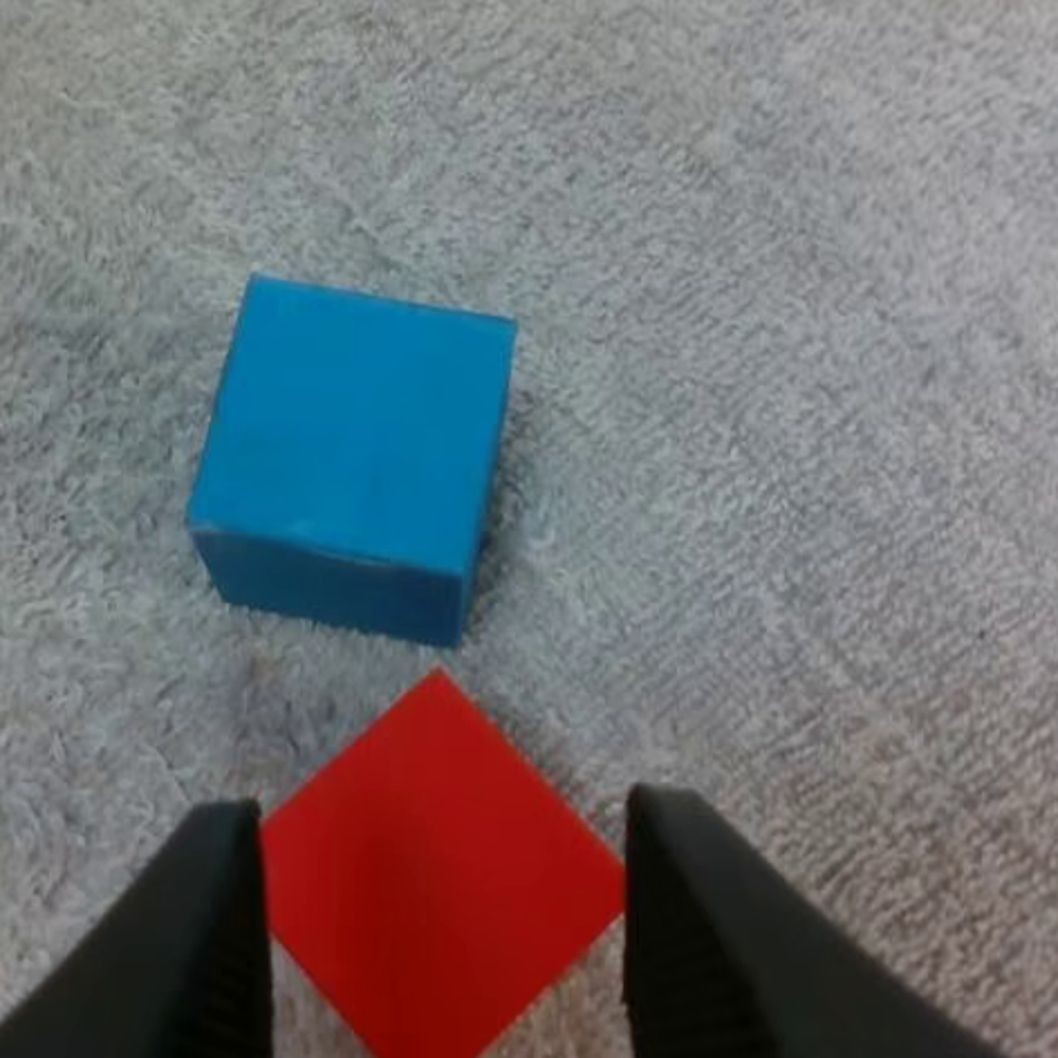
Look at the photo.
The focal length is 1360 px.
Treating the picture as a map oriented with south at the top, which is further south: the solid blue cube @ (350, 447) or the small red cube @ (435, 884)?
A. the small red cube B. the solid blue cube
B.
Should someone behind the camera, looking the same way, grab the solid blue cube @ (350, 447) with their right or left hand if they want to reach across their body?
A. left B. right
B.
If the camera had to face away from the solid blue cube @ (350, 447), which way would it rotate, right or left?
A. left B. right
B.
